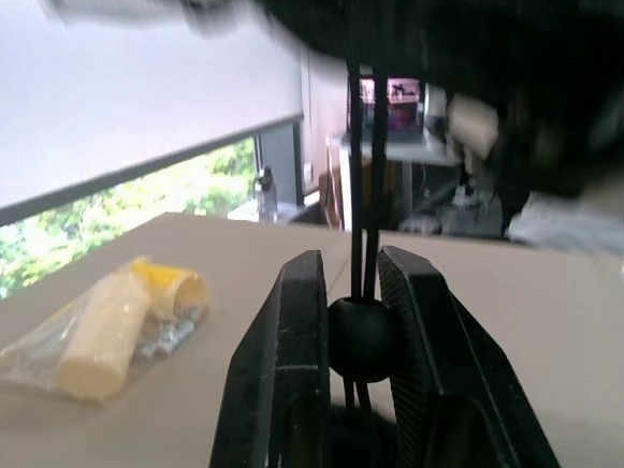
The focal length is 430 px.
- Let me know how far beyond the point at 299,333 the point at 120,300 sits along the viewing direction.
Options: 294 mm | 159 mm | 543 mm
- 294 mm
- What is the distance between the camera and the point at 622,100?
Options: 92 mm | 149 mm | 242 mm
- 92 mm
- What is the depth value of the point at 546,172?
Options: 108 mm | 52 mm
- 108 mm
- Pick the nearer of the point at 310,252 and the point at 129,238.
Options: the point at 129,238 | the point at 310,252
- the point at 310,252
